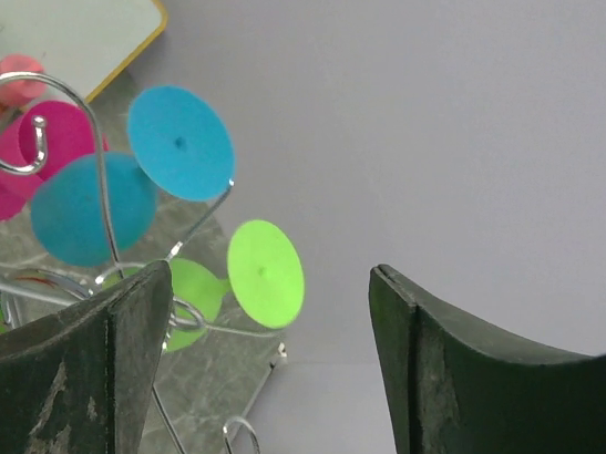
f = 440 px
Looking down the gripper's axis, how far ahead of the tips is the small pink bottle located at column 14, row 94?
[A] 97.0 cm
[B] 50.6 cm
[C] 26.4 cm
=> [C] 26.4 cm
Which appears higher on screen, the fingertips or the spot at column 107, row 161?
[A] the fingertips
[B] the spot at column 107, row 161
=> [B] the spot at column 107, row 161
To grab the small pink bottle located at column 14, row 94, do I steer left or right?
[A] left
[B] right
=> [A] left
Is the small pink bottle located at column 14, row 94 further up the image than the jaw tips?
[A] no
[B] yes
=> [B] yes
